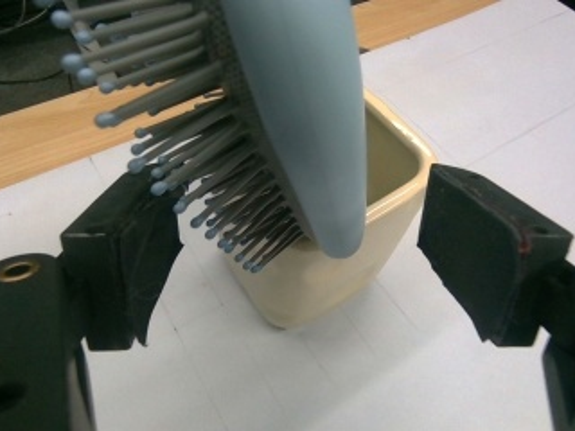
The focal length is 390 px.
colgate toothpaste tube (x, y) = not in this picture
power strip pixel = not visible
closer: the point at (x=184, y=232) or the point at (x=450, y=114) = point at (x=184, y=232)
